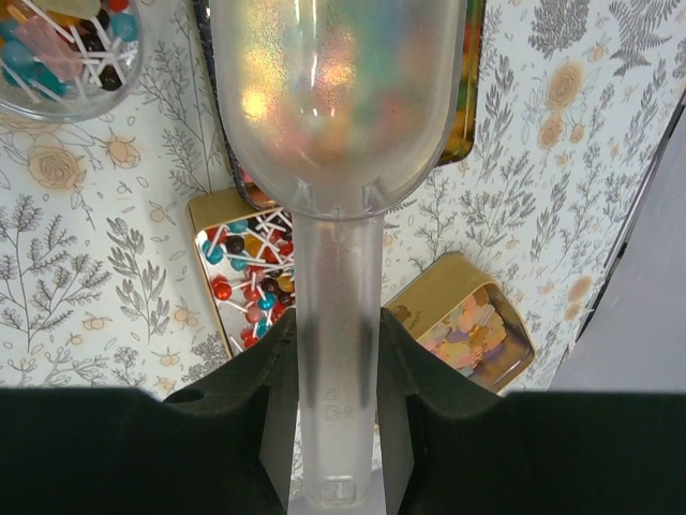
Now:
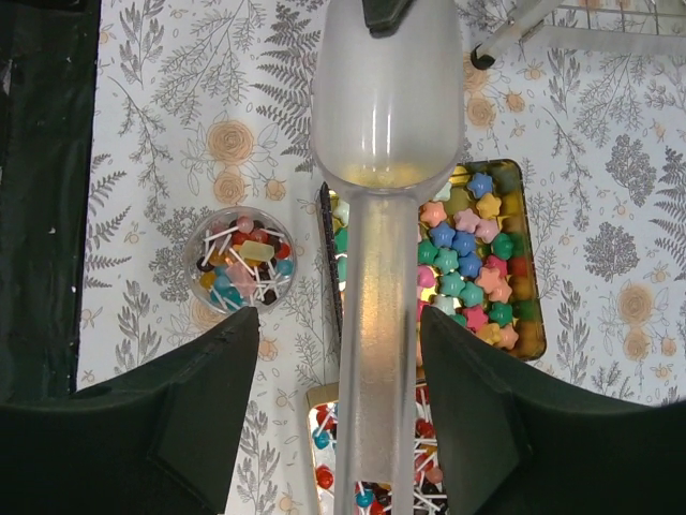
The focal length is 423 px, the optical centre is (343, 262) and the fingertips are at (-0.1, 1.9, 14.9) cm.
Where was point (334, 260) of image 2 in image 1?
[206, 23]
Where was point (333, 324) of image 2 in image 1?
[215, 116]
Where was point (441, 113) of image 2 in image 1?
out of view
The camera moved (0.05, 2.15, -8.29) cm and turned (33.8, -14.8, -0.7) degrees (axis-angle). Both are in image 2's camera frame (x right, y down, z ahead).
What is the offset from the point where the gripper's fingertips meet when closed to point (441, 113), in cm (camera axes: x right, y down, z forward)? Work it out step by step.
Same point in image 1: out of view, so can't triangulate
Depth by eye ≈ 16.2 cm
Right of the camera = (x - centre x) · depth / focal length = (441 - 343) · 16.2 / 423 = 3.8 cm
Down from the camera = (y - centre y) · depth / focal length = (113 - 262) · 16.2 / 423 = -5.7 cm
Offset = (right, down, depth) - fingertips = (3.8, -5.7, 16.2) - (-0.1, 1.9, 14.9) = (3.9, -7.6, 1.3) cm
Would the fingertips close on that exact spot? no
